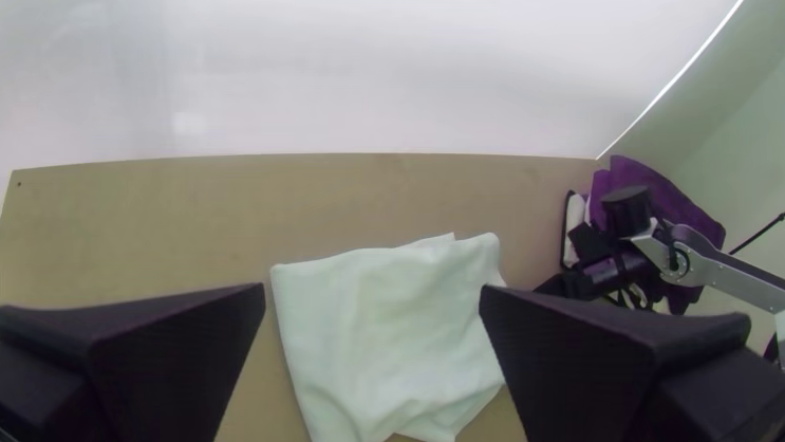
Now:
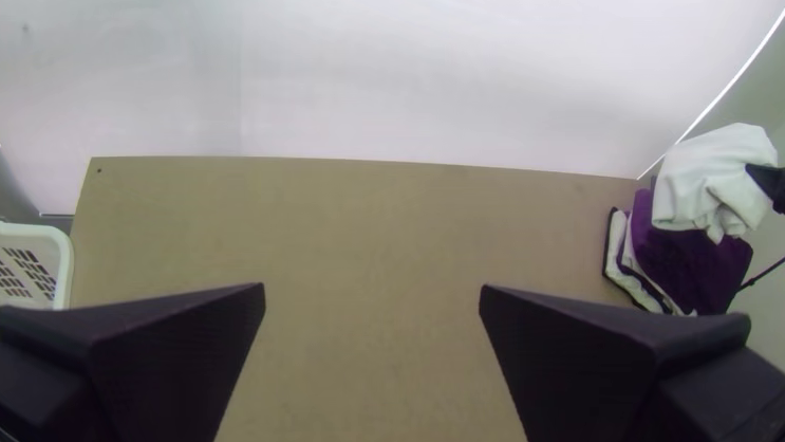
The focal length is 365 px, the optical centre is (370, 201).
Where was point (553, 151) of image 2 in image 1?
[503, 134]
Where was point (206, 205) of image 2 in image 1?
[123, 214]
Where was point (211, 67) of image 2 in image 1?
[130, 65]
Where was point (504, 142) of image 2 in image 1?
[449, 126]
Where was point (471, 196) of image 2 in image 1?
[409, 186]
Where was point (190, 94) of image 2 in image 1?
[112, 96]
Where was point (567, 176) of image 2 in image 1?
[518, 159]
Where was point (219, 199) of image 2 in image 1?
[135, 206]
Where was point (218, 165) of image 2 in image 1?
[135, 170]
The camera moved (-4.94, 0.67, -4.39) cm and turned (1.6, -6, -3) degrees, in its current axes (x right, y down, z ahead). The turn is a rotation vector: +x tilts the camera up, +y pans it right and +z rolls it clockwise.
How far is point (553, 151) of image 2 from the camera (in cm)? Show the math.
In image 1: (503, 134)
Lens distortion: too large to triangulate
Depth: about 85.5 cm
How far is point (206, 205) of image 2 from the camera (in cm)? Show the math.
In image 1: (123, 214)
Lens distortion: too large to triangulate
Depth: about 45.7 cm
